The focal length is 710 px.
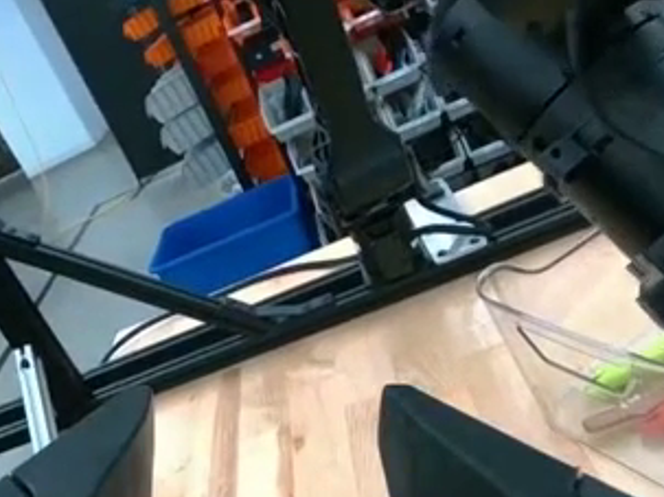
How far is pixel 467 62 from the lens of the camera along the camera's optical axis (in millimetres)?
258

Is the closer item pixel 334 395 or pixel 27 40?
pixel 334 395

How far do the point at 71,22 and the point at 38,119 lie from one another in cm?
115.8

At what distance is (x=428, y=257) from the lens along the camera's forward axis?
696mm

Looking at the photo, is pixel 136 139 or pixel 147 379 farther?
pixel 136 139

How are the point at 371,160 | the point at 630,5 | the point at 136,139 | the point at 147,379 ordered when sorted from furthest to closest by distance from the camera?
the point at 136,139 > the point at 147,379 > the point at 371,160 > the point at 630,5

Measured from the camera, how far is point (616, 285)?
1.943ft

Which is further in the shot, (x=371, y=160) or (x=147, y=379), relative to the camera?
(x=147, y=379)

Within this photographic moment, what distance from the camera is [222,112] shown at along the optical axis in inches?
109.14

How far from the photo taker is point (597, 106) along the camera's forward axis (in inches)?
9.22

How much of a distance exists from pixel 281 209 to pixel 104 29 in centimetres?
217.4

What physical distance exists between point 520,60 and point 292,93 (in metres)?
2.23

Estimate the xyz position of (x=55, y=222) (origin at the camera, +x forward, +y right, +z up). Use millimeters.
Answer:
(4452, -1817, 181)

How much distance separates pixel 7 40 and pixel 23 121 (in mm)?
567

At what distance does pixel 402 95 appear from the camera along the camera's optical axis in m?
2.30

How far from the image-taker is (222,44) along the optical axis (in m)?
2.66

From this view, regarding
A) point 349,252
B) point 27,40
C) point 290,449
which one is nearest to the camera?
point 290,449

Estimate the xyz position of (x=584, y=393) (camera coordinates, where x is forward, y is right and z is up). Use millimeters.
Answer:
(493, 160, -95)

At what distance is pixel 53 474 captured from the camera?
0.07m

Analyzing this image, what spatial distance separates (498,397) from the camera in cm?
52.6

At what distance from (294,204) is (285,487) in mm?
1935

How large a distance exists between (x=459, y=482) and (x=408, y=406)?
0.02 m

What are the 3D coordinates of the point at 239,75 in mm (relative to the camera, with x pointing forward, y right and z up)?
(2707, -357, 654)
